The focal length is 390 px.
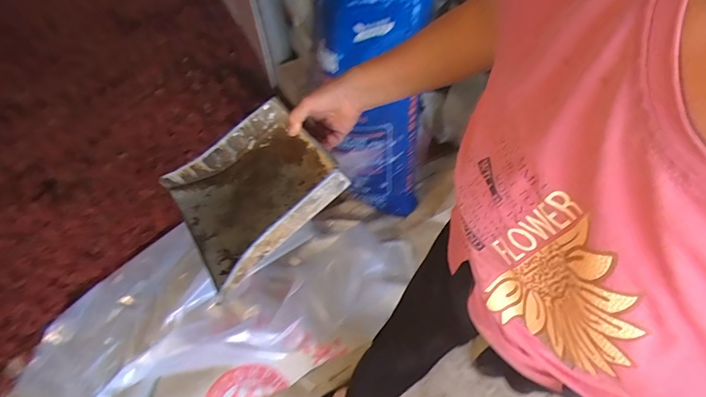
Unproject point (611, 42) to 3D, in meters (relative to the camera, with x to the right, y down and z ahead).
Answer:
(0.119, -0.072, 0.182)

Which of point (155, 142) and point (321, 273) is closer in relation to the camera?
point (321, 273)

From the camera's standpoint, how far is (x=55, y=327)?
1236 millimetres

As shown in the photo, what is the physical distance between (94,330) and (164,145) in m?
0.65

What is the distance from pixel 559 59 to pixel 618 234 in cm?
9.8

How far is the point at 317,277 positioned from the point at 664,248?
1.07 m

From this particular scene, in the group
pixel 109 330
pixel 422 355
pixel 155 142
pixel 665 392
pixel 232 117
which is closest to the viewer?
pixel 665 392

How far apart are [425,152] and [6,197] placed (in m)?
1.47

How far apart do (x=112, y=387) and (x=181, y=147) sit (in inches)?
31.83

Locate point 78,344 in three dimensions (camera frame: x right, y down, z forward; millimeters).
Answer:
(-836, 445, 1204)

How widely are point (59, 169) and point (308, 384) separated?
3.763ft

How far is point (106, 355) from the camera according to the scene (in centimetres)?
117.8

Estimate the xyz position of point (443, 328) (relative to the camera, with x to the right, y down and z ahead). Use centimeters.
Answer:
(15.7, 22.5, 68.4)

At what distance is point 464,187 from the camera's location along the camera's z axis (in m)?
0.33

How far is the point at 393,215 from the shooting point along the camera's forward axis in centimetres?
145.2

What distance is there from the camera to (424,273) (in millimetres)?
696

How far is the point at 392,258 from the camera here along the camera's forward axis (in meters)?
1.31

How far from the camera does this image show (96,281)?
1312 mm

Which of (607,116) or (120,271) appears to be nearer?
(607,116)

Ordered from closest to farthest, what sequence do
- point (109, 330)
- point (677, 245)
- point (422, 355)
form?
1. point (677, 245)
2. point (422, 355)
3. point (109, 330)

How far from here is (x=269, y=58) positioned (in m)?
1.70

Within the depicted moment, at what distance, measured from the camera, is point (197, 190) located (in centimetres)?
64.5
